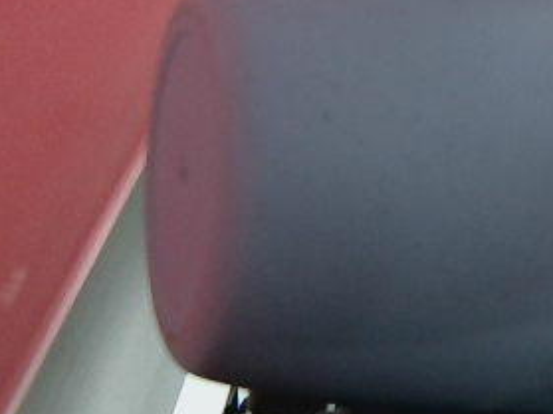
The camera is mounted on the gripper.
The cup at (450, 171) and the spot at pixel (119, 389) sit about 20.7 inches from each other.
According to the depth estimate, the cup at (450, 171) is 3.8 inches from the camera.
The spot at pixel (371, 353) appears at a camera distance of 4.1 inches.
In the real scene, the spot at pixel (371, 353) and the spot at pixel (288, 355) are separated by 0.4 inches, point to point.
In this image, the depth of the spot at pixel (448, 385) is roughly 4.1 inches.
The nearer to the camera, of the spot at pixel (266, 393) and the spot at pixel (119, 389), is the spot at pixel (266, 393).
